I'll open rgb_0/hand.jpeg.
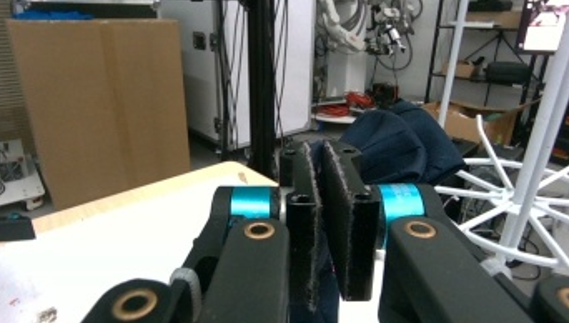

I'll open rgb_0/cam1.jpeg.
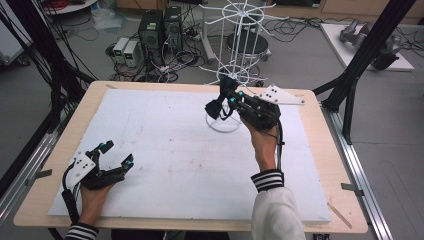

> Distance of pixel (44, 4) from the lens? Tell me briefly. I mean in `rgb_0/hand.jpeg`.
6 ft from the camera.
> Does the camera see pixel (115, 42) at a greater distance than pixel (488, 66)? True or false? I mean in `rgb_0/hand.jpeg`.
False.
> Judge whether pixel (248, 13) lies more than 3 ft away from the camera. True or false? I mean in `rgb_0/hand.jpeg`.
True.
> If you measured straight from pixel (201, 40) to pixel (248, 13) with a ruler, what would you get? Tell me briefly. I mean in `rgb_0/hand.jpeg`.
Around 3 ft.
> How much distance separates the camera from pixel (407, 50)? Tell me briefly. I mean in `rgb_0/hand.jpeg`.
11 ft or so.
